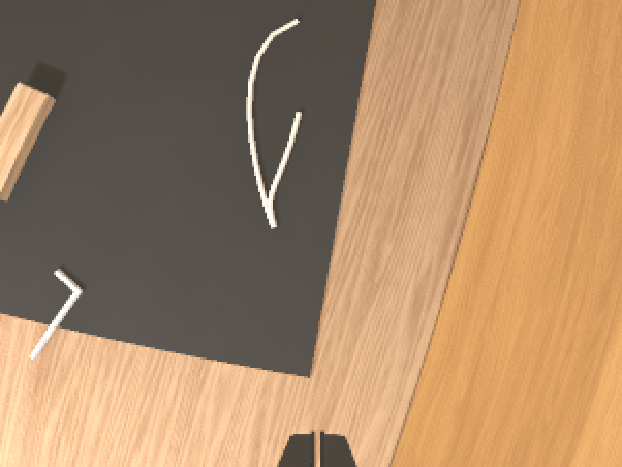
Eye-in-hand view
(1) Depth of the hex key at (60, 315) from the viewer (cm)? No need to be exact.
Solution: Somewhere near 38 cm.
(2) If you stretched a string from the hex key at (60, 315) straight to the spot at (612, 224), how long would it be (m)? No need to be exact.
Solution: roughly 1.14 m
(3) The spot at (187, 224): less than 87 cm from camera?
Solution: Yes.
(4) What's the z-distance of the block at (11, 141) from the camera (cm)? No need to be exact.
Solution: It's roughly 38 cm from the lens.
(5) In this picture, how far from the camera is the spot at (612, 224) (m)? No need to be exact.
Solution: Close to 1.15 m.
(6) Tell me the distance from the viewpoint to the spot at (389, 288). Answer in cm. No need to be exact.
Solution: That's 39 cm.
